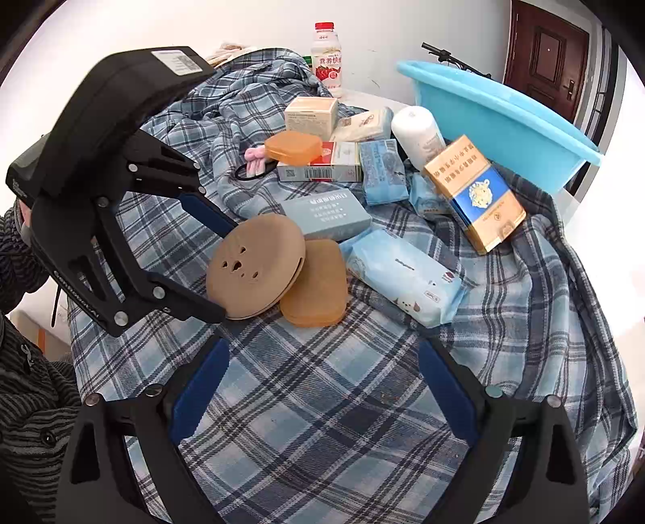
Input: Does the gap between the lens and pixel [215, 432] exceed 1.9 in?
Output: Yes
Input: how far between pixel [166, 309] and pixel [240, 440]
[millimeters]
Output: 87 mm
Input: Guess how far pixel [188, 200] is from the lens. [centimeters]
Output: 16.0 cm
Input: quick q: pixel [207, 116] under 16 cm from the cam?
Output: No
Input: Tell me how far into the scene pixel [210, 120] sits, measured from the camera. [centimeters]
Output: 35.7 cm
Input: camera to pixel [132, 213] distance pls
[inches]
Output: 9.9 in
